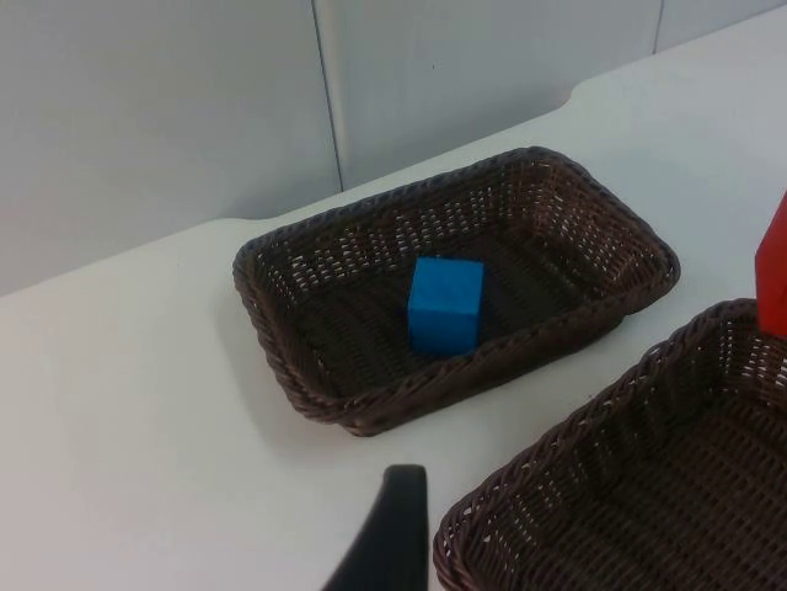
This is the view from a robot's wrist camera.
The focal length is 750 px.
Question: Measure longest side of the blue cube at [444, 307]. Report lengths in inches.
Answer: 2.7

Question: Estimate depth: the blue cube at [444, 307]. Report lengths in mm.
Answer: 519

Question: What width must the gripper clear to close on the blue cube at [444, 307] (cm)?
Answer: 4.8

